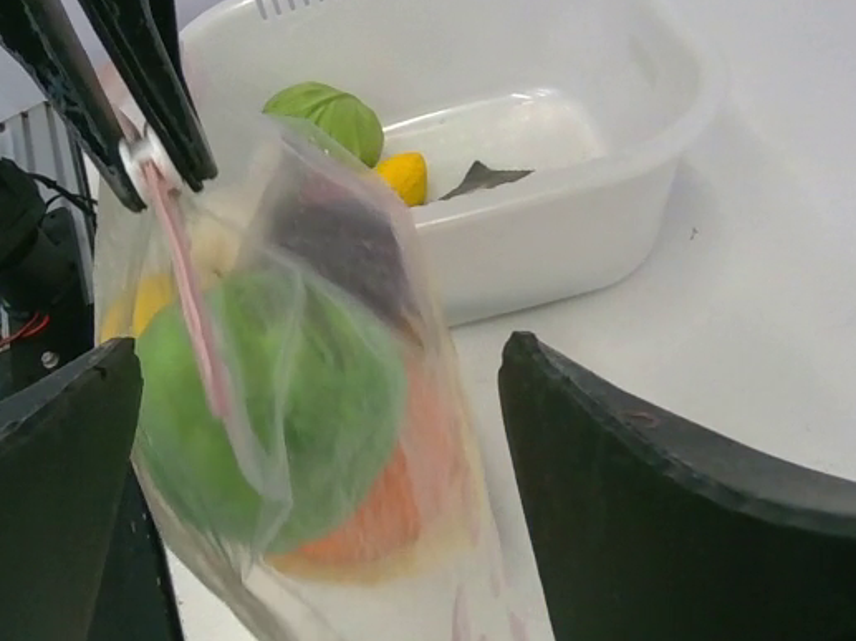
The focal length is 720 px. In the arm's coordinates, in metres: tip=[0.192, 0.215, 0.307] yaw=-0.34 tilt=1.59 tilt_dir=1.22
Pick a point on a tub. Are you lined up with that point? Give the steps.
Tub: pixel (601, 194)
Going straight down, the gripper lands: below the picture
Gap right in the picture ≈ 0.105 m
Gap up in the picture ≈ 0.189 m
Picture right, in the arm's axes = (cos(yaw), sin(yaw)) = (cos(-0.34), sin(-0.34)) = (0.943, -0.333)
Picture up, in the arm's axes = (-sin(yaw), cos(yaw)) = (0.333, 0.943)
Move = gap right × picture right + gap up × picture up = 0.105 × (0.943, -0.333) + 0.189 × (0.333, 0.943) = (0.162, 0.143) m
Goal = tip + move = (0.192, 0.215) + (0.162, 0.143) = (0.354, 0.358) m
Distance to move = √(0.162² + 0.143²) = 0.216 m
Lined up (within 0.02 m)? 0.216 ≥ 0.02, so no
